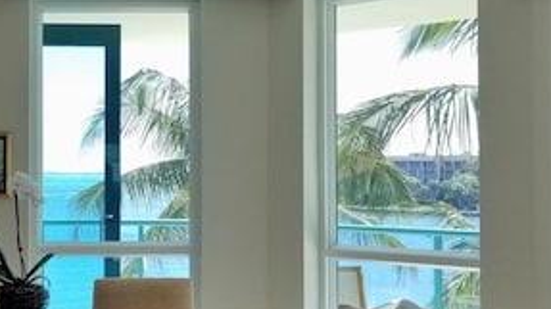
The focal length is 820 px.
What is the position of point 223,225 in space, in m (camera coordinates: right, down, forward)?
(-0.36, 0.49, 5.70)

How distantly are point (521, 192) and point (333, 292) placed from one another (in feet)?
4.86

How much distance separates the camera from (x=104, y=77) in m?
5.78

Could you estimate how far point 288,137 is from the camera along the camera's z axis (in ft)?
18.7

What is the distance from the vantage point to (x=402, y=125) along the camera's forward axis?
18.3ft

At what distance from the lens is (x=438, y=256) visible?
535 cm

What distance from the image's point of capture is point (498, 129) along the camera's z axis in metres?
4.99

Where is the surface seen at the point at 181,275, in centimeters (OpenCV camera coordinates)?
(-66, 86, 577)

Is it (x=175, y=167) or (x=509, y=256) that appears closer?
(x=509, y=256)

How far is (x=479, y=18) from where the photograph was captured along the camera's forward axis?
16.6ft

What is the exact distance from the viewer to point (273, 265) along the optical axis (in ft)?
18.8

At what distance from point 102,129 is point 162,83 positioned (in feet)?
1.76

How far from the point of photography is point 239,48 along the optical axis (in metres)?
5.77

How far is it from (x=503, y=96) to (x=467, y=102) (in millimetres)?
355

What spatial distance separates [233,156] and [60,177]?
123cm

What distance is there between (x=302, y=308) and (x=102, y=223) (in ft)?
4.92

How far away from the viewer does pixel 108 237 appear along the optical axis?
5.71 m

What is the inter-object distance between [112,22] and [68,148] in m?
0.96

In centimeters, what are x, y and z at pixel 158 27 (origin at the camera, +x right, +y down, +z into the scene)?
(-84, -91, 586)
